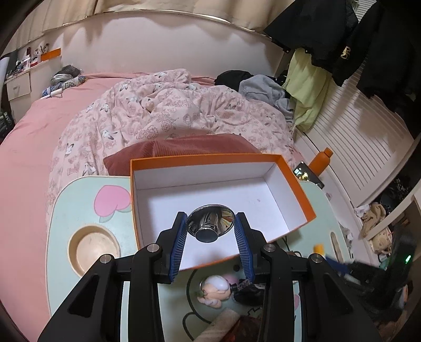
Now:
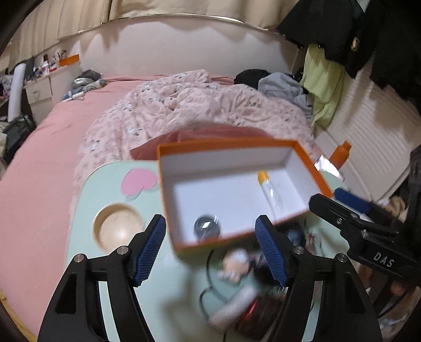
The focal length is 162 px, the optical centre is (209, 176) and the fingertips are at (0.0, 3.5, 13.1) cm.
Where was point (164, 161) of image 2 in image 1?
[137, 176]
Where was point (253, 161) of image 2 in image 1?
[233, 175]
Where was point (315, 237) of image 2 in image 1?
[295, 253]
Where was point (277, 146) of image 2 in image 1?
[259, 161]
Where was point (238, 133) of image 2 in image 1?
[218, 144]
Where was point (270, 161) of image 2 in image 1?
[251, 175]
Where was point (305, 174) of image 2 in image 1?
[286, 188]
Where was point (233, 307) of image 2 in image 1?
[216, 329]
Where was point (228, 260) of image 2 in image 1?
[208, 286]
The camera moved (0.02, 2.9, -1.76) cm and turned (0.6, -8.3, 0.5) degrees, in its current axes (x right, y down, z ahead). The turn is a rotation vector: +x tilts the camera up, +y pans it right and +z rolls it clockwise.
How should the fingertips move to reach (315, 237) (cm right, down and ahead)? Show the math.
In image 1: (295, 253)
Lens distortion: too large to triangulate
Depth ≈ 22.0 cm
Right of the camera ≈ 18.2 cm
Down from the camera ≈ 10.4 cm
Offset = (right, down, depth) - fingertips = (18.2, 10.4, 22.0) - (0.0, 3.5, 13.1) = (18.2, 6.9, 8.9) cm
Between the fingers? no
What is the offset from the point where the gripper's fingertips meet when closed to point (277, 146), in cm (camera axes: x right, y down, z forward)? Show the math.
In image 1: (259, 161)
Lens distortion: too large to triangulate
Depth ≈ 26.1 cm
Right of the camera ≈ 11.8 cm
Down from the camera ≈ -5.2 cm
Offset = (right, down, depth) - fingertips = (11.8, -5.2, 26.1) - (0.0, 3.5, 13.1) = (11.8, -8.7, 13.0) cm
Between the fingers? no
